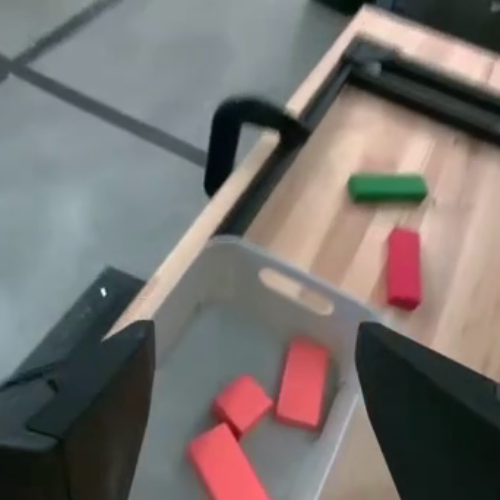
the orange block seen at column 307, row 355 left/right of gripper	Right
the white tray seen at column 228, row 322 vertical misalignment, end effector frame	Down: 5 inches
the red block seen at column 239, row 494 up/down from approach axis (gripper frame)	Down: 7 inches
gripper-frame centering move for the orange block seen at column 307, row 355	Right: 2 inches, down: 5 inches
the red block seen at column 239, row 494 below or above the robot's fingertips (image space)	Below
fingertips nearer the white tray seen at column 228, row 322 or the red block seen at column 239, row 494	The red block
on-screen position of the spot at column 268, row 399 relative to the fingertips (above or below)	Below
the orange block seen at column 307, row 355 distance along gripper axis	8 inches
